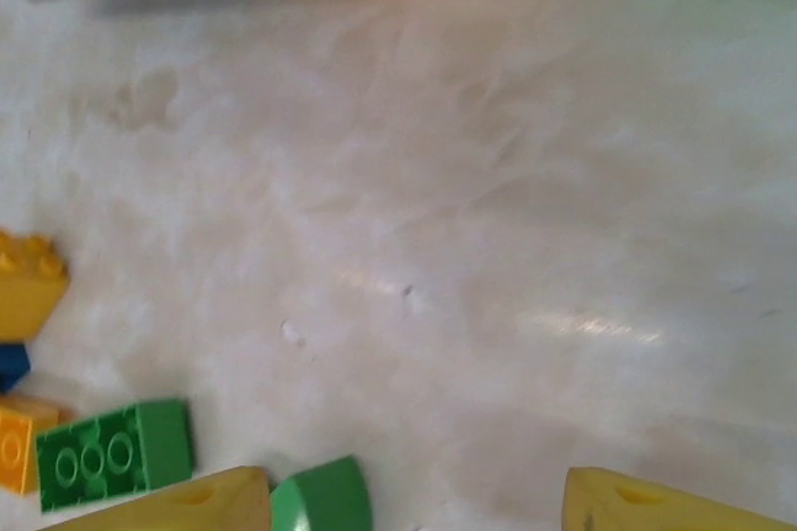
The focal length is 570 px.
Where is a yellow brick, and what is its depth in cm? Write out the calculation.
Location: (7, 281)
Opposite edges: (8, 234), (8, 341)
Size in the image = 341 - 234 = 107 px
Real size ≈ 4.9 cm
Depth = focal length × real size / size in the image = 570 × 4.9 / 107 = 26.1 cm
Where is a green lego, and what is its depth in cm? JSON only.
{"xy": [133, 448], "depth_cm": 20.4}
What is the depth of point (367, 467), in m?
0.184
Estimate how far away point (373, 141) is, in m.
0.193
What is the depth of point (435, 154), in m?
0.182
